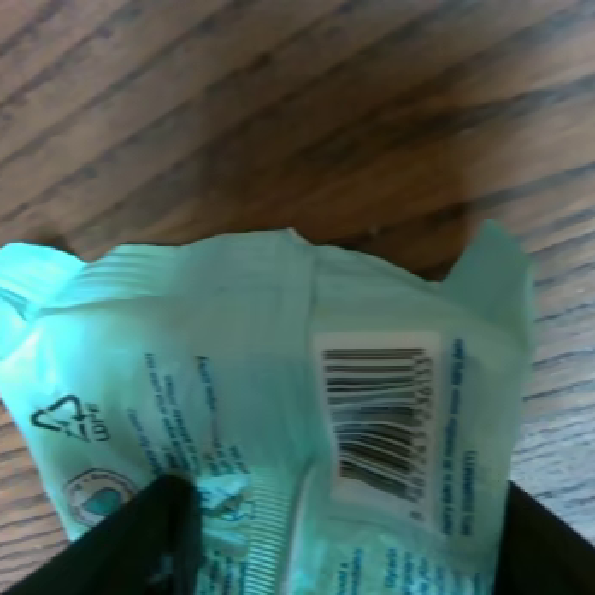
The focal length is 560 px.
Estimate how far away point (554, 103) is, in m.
0.075
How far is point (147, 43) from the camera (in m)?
0.077
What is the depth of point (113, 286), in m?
0.082
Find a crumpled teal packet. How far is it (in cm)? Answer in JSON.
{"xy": [248, 377], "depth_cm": 7.4}
